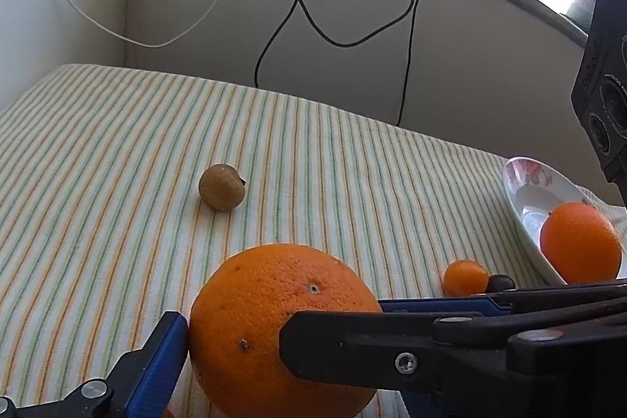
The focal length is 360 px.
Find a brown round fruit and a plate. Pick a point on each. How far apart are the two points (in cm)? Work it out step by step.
Brown round fruit: at (220, 183), depth ≈ 19.5 cm
Plate: at (535, 189), depth ≈ 28.3 cm
Difference across the image ≈ 27.3 cm
Depth difference = 28.3 - 19.5 = 8.8 cm
Distance = √(difference across the image² + depth difference²) = √(27.3² + 8.8²) = 28.7 cm
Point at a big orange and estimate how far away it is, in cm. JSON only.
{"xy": [239, 313], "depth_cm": 10.4}
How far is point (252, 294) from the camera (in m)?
0.11
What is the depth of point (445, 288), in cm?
19.8
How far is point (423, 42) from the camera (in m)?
0.43
